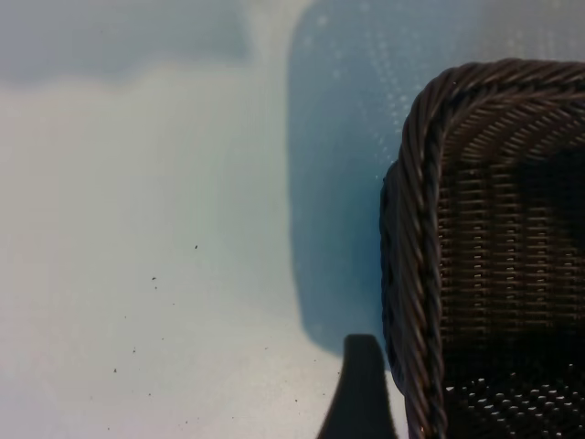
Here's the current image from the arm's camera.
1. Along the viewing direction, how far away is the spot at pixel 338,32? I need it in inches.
9.5 inches
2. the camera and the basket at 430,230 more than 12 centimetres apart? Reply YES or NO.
YES
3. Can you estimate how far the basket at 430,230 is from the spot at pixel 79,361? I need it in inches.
6.5 inches
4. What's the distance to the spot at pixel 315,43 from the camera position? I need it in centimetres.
23.9 centimetres
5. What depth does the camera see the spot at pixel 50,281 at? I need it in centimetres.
21.0 centimetres
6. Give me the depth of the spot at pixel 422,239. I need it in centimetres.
18.6 centimetres
